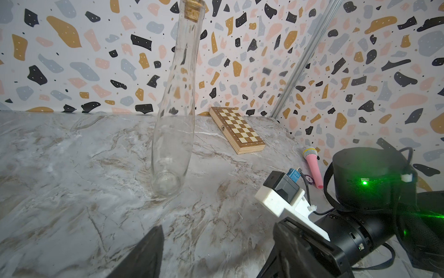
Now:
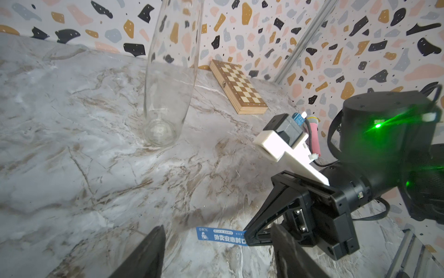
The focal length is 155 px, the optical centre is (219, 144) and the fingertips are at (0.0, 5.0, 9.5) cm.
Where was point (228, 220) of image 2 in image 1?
[233, 268]
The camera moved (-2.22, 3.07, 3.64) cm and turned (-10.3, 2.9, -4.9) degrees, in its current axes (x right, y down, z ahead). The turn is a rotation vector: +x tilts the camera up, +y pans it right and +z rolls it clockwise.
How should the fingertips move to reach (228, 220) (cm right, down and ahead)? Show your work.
Match in image 1: (233, 268)
Lens distortion: small
With the camera's turn undone = (233, 268) rotated by (10.3, -2.9, 4.9) degrees = (216, 228)
Parallax in x = 216 − 228 = -12 px
Pixels from centre = 216 − 219 = -3 px
Depth = (focal length × move right − pixels from centre × move ahead) ÷ parallax = (155 × (-2.22) − (-3) × 3.64) ÷ (-12) = (-344.1 − (-10.92)) ÷ (-12) = -333.18 ÷ (-12) = 27.8 cm
Right of the camera ≈ 1.6 cm
Down from the camera ≈ 12.7 cm
Offset = (right, down, depth) − fingertips = (1.6, 12.7, 27.8) − (0.0, 5.0, 9.5) = (1.6, 7.7, 18.3) cm
Is that point where the fingertips would close? no
